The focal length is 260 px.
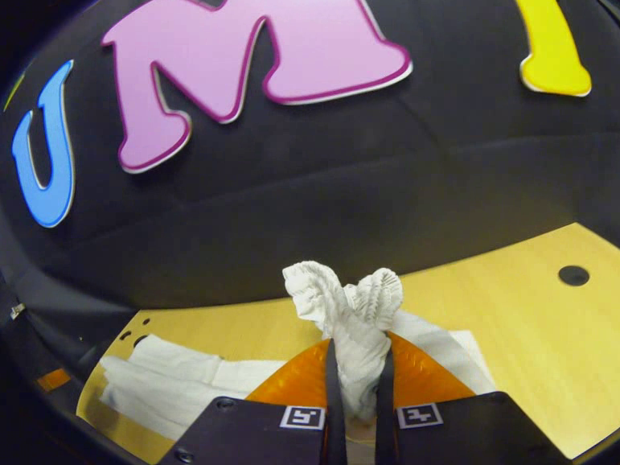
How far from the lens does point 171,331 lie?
36.1cm

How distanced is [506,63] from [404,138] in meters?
0.222

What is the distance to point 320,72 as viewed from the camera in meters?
0.249

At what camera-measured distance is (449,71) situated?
0.237 meters

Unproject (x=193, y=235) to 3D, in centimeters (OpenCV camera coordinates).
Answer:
(-20.2, 0.7, 41.1)

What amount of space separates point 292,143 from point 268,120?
0.047 m

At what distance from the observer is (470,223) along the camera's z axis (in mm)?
355

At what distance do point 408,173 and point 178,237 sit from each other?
39.5 cm

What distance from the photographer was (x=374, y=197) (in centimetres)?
35.9

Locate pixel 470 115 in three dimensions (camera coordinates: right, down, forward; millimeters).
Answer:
(215, -187, 270)

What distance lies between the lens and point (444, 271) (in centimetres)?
32.7

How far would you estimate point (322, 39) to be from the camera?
8.78 inches

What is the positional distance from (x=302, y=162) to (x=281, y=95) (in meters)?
0.106

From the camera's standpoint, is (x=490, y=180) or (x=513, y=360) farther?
(x=490, y=180)

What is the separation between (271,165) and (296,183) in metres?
0.045

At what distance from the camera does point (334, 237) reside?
396 millimetres

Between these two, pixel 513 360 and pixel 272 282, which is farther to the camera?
pixel 272 282

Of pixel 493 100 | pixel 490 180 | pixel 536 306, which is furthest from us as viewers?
pixel 490 180

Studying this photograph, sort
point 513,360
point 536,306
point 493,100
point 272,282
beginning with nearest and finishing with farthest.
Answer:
1. point 513,360
2. point 536,306
3. point 493,100
4. point 272,282

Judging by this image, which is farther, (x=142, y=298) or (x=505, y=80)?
(x=142, y=298)

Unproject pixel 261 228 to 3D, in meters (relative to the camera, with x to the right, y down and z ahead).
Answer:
(-0.076, -0.006, 0.398)

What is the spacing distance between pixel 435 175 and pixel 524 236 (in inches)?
8.27

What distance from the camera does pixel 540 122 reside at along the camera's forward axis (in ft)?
0.809
